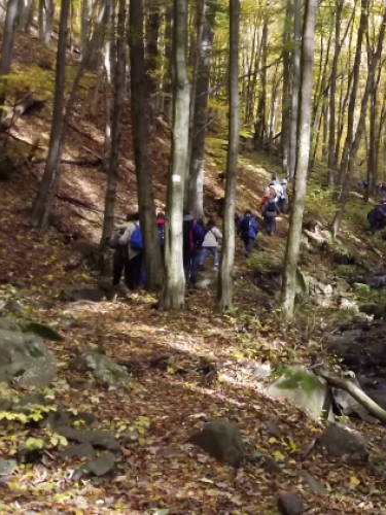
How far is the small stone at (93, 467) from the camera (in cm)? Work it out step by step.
Edge pixels: (72, 480), (115, 458)
Physical span ≈ 42.7 cm
Apparent span = sqrt((115 - 72)^2 + (480 - 458)^2) = 48 px
Focal length ≈ 650 px
Depth = focal length * physical span / apparent span = 650 * 42.7 / 48 = 578.2 cm
